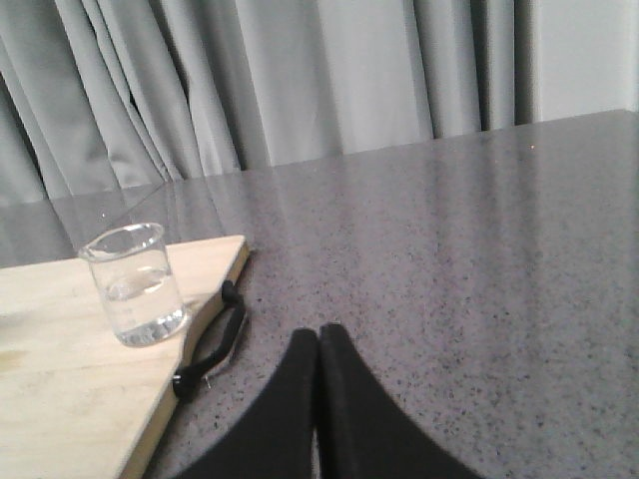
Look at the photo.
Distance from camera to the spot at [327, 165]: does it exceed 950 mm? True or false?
False

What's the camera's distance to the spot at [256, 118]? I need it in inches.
28.9 in

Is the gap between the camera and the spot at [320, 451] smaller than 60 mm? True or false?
False

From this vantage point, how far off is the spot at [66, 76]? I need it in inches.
29.1 in

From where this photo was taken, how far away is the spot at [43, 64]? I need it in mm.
718 mm

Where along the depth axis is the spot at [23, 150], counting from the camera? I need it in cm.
78.5 cm

